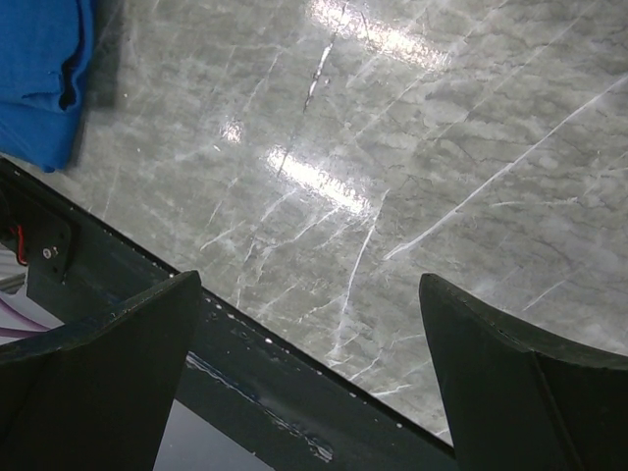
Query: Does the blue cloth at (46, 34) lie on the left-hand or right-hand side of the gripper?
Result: left
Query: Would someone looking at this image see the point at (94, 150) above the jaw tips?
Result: yes
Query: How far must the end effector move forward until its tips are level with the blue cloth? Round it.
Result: approximately 22 centimeters
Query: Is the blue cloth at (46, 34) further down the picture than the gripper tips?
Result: no
